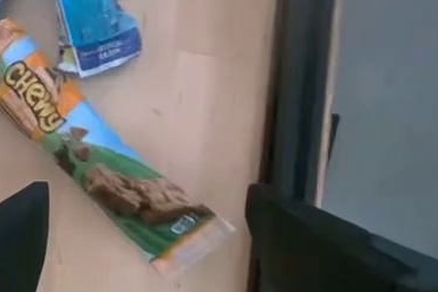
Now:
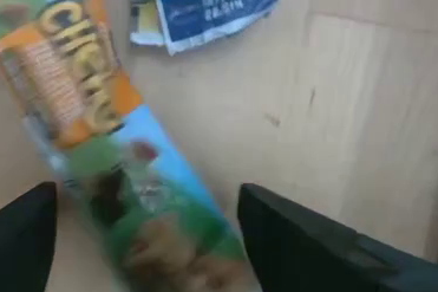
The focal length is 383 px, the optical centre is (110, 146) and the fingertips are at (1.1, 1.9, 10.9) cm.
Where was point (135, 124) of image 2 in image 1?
[73, 118]
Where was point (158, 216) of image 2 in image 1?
[94, 165]
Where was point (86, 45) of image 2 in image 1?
[31, 85]
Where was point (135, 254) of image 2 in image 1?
[90, 185]
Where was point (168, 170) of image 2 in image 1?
[94, 140]
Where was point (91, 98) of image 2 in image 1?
[40, 114]
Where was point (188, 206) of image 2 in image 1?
[111, 156]
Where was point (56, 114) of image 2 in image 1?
[25, 126]
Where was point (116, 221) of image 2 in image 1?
[73, 171]
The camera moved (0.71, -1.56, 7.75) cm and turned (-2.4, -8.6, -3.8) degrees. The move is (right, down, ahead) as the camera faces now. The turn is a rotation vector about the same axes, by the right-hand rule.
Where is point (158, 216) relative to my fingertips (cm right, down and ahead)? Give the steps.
Match in image 1: (94, 165)
Lens distortion: small
Corrected for the turn = (94, 165) rotated by (2.4, 8.6, 3.8) degrees = (151, 150)
Disparity in y = 150 − 216 = -66 px
Pixels from centre = 150 − 146 = 4 px
Depth = (focal length × move down − pixels from centre × move ahead) ÷ disparity = (383 × (-1.56) − 4 × 7.75) ÷ (-66) = (-597.48 − 31) ÷ (-66) = -628.48 ÷ (-66) = 9.5 cm
Right of the camera = (x − centre x) × depth ÷ focal length = (158 − 110) × 9.5 ÷ 383 = 1.2 cm
Down from the camera = (y − centre y) × depth ÷ focal length = (216 − 146) × 9.5 ÷ 383 = 1.7 cm
Offset = (right, down, depth) − fingertips = (1.2, 1.7, 9.5) − (1.1, 1.9, 10.9) = (0.1, -0.2, -1.4) cm
Would closing now pinch that exact spot? yes
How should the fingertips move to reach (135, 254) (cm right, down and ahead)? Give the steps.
Match in image 1: (90, 185)
Lens distortion: small
Corrected for the turn = (90, 185) rotated by (2.4, 8.6, 3.8) degrees = (146, 169)
Disparity in y = 169 − 254 = -85 px
Pixels from centre = 169 − 146 = 23 px
Depth = (focal length × move down − pixels from centre × move ahead) ÷ disparity = (383 × (-1.56) − 23 × 7.75) ÷ (-85) = (-597.48 − 178.25) ÷ (-85) = -775.73 ÷ (-85) = 9.1 cm
Right of the camera = (x − centre x) × depth ÷ focal length = (135 − 110) × 9.1 ÷ 383 = 0.6 cm
Down from the camera = (y − centre y) × depth ÷ focal length = (254 − 146) × 9.1 ÷ 383 = 2.6 cm
Offset = (right, down, depth) − fingertips = (0.6, 2.6, 9.1) − (1.1, 1.9, 10.9) = (-0.5, 0.7, -1.8) cm
Would closing now pinch that exact spot? yes
